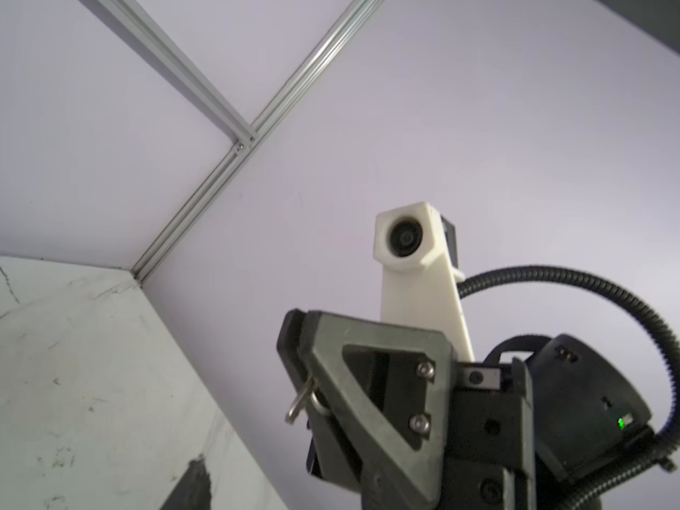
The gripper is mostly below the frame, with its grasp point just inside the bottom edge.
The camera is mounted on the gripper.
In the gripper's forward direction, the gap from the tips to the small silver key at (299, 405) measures 4 cm.
